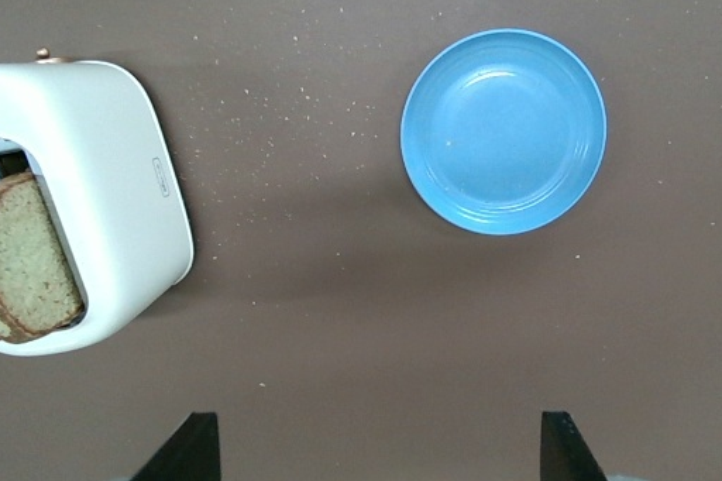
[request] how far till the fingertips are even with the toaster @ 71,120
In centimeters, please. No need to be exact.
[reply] ~24 centimeters
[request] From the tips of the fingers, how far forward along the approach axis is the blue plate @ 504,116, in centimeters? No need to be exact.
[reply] ~39 centimeters
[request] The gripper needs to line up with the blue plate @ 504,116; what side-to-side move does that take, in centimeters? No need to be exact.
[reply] 10 centimeters right
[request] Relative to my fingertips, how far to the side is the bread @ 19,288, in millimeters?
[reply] 255 millimeters left
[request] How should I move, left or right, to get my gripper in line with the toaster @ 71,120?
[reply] left
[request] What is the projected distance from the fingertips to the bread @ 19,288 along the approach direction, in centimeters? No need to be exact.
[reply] ~20 centimeters
